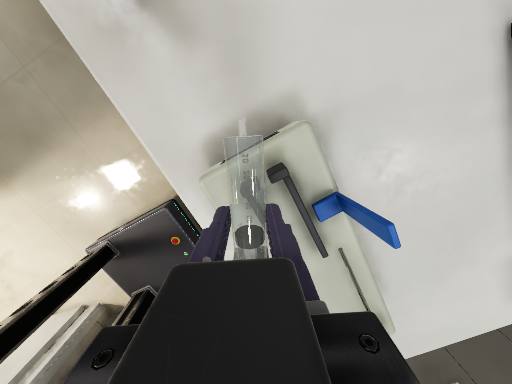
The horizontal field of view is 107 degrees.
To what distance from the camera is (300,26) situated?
0.23 meters

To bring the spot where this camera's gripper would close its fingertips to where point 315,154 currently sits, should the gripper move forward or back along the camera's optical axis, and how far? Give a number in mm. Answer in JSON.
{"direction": "forward", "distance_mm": 47}

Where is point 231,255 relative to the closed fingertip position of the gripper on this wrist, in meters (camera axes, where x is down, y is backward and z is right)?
(0.094, -0.173, -0.037)

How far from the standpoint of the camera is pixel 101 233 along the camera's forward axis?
51.64 inches

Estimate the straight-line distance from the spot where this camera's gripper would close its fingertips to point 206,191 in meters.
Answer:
0.08

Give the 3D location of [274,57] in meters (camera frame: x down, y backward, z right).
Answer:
(-0.171, -0.243, 0.024)

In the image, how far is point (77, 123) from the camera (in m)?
1.08

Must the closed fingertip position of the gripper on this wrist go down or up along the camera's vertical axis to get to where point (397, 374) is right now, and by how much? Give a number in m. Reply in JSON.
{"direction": "down", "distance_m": 0.022}

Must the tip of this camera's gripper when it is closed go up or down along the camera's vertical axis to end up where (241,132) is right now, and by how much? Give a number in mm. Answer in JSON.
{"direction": "up", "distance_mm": 63}

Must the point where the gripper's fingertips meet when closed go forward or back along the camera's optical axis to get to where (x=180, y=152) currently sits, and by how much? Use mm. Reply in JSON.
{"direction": "forward", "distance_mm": 112}

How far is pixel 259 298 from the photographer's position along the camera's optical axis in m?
0.04

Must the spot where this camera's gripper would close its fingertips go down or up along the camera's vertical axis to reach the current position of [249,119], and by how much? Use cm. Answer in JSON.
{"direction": "up", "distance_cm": 12.0}

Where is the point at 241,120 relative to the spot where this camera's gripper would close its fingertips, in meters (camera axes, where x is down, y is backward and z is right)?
(-0.071, 0.028, -0.004)

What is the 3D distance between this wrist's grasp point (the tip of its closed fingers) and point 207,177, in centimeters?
8.2

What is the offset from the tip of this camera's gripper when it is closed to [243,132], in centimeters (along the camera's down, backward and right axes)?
(-6.3, 2.6, -0.2)

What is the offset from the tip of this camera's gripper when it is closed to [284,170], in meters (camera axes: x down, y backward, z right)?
(-0.040, -0.022, 0.035)

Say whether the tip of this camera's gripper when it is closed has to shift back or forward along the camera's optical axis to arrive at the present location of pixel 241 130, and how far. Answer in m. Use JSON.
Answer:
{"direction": "back", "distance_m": 0.026}
